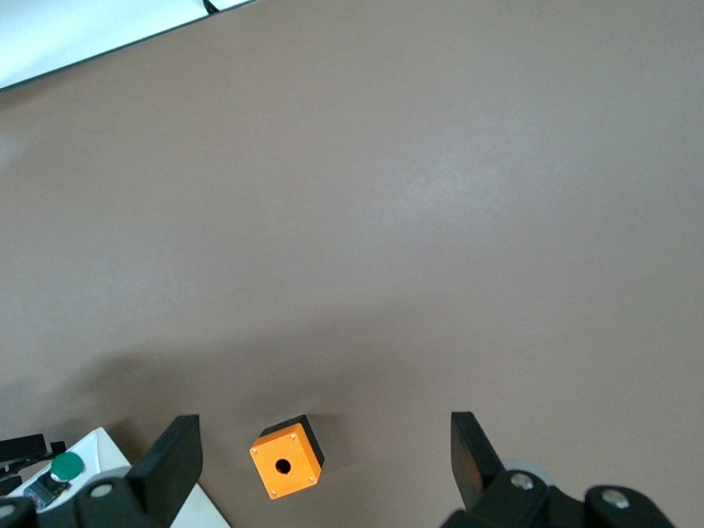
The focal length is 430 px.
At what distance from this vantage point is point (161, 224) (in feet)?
2.119

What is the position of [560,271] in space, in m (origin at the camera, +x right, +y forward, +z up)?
(0.283, 0.583, -0.007)

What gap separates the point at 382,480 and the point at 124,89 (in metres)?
0.705

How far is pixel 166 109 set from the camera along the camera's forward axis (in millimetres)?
632

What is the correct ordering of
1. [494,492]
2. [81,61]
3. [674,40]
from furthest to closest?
[81,61], [674,40], [494,492]

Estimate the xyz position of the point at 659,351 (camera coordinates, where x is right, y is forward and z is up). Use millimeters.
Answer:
(416, 575, -117)

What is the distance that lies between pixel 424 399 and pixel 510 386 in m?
0.124

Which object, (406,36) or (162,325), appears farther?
(162,325)

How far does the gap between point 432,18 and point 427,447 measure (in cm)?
60.7

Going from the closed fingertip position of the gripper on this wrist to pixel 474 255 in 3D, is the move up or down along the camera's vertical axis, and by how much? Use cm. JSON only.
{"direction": "up", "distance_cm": 7.4}

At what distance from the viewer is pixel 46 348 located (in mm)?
682

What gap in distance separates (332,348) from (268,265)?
15.4 centimetres

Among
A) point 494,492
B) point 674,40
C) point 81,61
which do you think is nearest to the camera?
point 494,492

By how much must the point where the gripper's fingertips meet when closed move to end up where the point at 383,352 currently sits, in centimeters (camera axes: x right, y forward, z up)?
(5.2, 45.6, -6.7)

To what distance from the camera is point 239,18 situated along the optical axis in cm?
61.0

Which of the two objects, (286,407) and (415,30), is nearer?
(415,30)

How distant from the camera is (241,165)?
2.049ft

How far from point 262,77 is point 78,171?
324mm

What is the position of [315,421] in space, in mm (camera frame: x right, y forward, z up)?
(-60, 640, -235)

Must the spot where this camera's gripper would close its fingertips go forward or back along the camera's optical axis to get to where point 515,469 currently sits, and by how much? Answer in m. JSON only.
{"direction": "back", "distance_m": 0.055}

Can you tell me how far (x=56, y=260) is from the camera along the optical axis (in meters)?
0.669

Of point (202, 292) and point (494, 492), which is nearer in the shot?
point (494, 492)

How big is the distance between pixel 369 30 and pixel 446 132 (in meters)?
0.179

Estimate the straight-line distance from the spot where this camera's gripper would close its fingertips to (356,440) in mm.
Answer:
512

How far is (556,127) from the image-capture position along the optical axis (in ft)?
1.872

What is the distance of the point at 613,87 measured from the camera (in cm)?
55.9

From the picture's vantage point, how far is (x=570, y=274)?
582 mm
